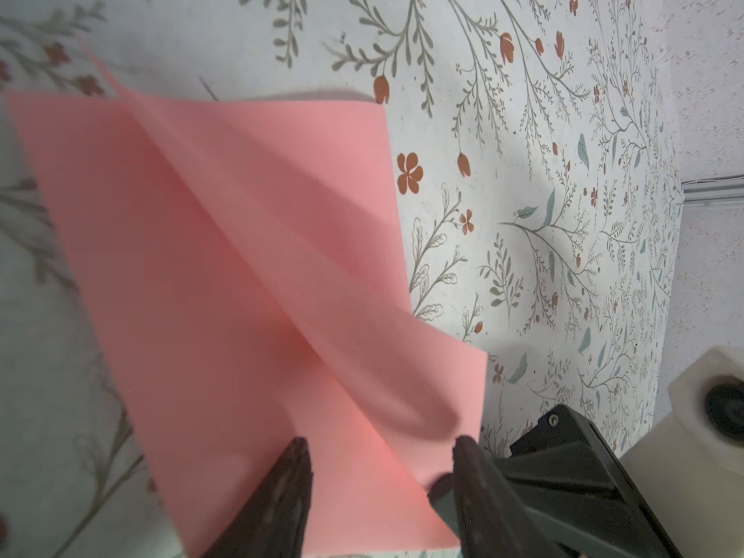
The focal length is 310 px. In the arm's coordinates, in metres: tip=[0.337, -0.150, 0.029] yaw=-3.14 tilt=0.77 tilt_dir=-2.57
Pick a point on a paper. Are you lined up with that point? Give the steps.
Paper: pixel (183, 280)
Where the gripper would land if lowered vertically: (346, 427)
Error right in the image ≈ -0.044 m
Error up in the image ≈ 0.051 m
Image right, in the arm's axes = (cos(yaw), sin(yaw)) = (cos(-3.14), sin(-3.14)) = (-1.000, -0.002)
Image up, in the arm's axes = (-sin(yaw), cos(yaw)) = (0.002, -1.000)
Move = error right * image right + error up * image up = -0.044 * (-1.000, -0.002) + 0.051 * (0.002, -1.000) = (0.044, -0.051) m
Target = tip + move = (0.337, -0.150) + (0.044, -0.051) = (0.381, -0.201) m
Length of the move = sqrt(0.044^2 + (-0.051)^2) = 0.067 m
Lined up (within 0.02 m)? 0.067 >= 0.02, so no
